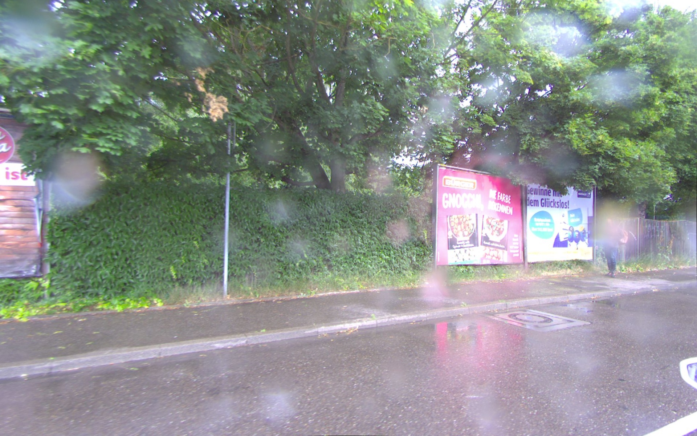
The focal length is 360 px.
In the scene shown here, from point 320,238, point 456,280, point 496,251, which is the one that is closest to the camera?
point 320,238

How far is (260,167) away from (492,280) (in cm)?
657

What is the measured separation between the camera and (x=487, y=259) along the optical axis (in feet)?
35.1

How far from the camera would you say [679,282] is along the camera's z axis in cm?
1074

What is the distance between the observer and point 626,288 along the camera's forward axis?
9.27m

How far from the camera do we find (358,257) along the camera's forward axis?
337 inches

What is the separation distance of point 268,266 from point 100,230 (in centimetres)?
304

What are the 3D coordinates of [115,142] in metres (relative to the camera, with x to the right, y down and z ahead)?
(-2.79, -0.89, 4.24)

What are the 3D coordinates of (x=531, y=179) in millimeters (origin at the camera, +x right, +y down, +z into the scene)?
(5203, -1143, 10326)

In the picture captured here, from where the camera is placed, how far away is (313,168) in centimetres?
902

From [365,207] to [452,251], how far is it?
2933mm

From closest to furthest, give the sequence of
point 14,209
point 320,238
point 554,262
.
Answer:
1. point 14,209
2. point 320,238
3. point 554,262

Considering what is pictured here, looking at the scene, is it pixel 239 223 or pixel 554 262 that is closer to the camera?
pixel 239 223

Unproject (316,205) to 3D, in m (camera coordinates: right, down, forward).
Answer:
(-0.80, -0.34, 8.20)

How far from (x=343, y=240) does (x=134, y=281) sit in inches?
170

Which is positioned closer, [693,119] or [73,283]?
[73,283]

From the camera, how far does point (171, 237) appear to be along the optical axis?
668 cm

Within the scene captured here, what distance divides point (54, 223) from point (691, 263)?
21.9m

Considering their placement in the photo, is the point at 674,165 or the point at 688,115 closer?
the point at 688,115

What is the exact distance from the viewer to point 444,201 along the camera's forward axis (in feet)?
32.5

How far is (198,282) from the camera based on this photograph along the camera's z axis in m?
7.03

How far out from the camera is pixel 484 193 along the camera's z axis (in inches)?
425

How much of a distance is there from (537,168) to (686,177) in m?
7.04
